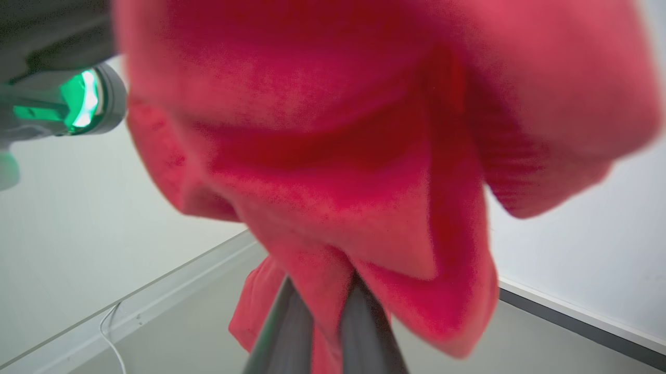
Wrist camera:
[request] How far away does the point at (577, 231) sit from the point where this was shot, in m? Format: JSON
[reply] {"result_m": 0.492}
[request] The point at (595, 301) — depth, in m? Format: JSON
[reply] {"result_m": 0.518}
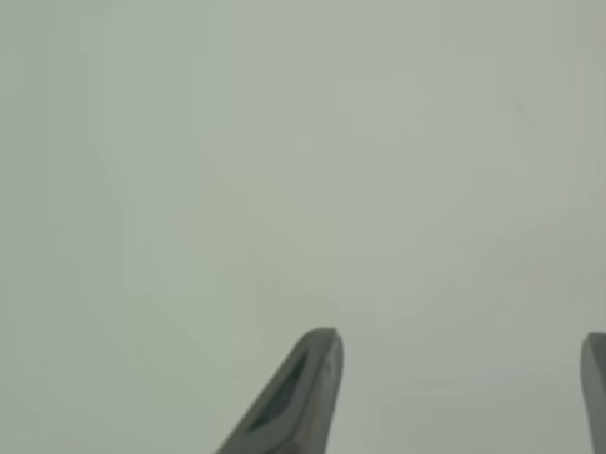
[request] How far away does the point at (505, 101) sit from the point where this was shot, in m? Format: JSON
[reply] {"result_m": 0.591}
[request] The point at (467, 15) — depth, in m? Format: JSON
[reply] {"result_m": 0.578}
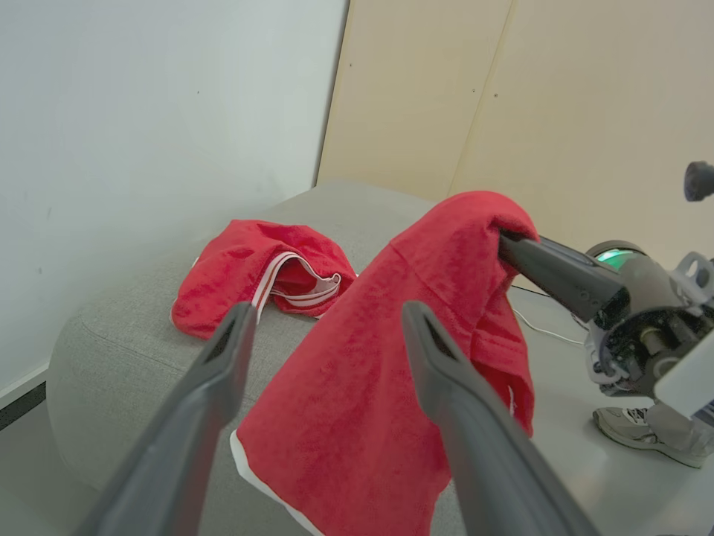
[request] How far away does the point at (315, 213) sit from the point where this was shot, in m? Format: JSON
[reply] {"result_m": 0.795}
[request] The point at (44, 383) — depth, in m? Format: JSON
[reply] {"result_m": 0.597}
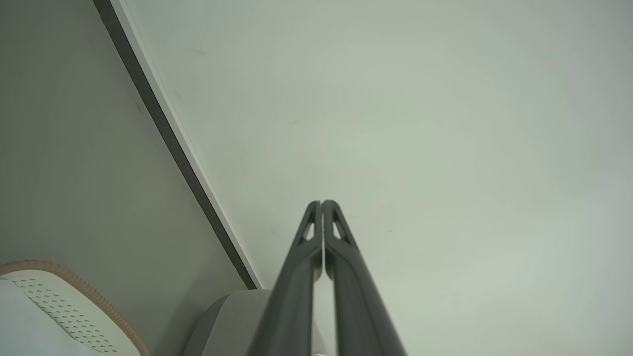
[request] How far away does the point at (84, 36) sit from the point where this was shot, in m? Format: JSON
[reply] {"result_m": 0.479}
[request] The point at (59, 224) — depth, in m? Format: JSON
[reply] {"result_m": 0.404}
